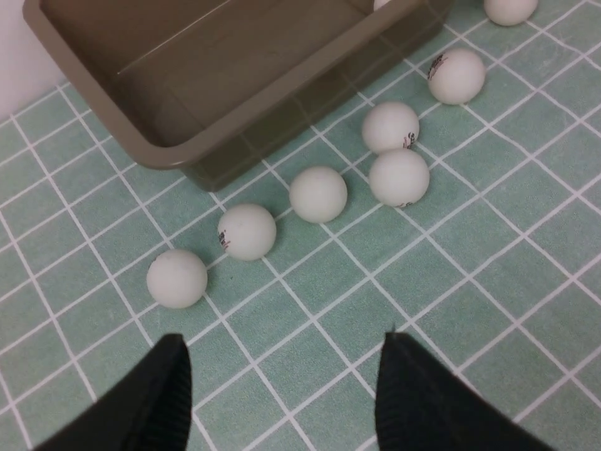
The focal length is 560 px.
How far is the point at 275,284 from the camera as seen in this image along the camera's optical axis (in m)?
0.384

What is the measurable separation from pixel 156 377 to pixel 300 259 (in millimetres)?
298

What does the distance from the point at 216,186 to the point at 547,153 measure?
0.777 ft

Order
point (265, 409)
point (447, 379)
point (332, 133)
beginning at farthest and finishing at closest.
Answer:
point (332, 133) → point (265, 409) → point (447, 379)

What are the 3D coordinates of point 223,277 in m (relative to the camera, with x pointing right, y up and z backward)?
(-0.053, -0.037, -0.391)

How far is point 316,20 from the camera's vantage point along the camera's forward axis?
505 millimetres

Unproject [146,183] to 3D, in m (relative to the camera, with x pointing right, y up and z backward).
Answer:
(-0.122, 0.033, -0.440)

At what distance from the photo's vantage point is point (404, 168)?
37.7cm

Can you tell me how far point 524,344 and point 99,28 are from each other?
1.328ft

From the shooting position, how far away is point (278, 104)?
1.149 ft

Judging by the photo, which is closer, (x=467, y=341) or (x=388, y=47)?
(x=467, y=341)

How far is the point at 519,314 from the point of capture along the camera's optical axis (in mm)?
355

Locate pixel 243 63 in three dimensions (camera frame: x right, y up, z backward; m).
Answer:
(-0.050, 0.141, -0.491)

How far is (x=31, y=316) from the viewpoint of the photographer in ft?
1.294

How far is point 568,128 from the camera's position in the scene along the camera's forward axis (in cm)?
41.7

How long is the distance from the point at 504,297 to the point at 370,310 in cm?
8.3

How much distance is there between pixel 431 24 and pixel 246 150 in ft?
0.592

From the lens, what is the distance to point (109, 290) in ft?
1.303

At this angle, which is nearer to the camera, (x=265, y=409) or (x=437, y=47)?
(x=265, y=409)

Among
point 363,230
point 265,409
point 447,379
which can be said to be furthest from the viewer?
point 363,230

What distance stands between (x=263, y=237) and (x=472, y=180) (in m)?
0.153

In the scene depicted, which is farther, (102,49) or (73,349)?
(102,49)

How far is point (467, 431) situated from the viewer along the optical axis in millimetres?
80
